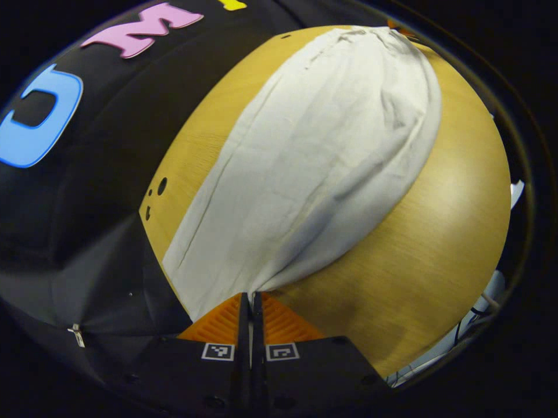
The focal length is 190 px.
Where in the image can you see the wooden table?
(438, 244)

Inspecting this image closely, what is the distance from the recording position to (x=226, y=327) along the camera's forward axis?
3.46 inches

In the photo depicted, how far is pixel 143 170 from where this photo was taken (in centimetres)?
46.6

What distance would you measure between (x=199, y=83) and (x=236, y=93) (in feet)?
0.727

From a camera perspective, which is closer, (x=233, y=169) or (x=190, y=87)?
(x=233, y=169)

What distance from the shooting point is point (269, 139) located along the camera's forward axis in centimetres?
22.8

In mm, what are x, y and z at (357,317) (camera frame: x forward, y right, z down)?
(115, 67, 97)

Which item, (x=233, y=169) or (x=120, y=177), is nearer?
(x=233, y=169)

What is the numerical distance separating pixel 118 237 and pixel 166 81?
586 millimetres

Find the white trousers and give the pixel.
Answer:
[310, 169]

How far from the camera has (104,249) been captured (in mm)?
377

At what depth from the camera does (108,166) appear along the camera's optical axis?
1.131ft

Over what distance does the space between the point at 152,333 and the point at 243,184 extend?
1.776 feet

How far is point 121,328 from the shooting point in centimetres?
26.2

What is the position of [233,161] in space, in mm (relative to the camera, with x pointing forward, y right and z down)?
(259, -65, -81)

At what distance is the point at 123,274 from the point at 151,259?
0.128 meters

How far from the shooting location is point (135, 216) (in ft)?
1.672

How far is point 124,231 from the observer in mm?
459
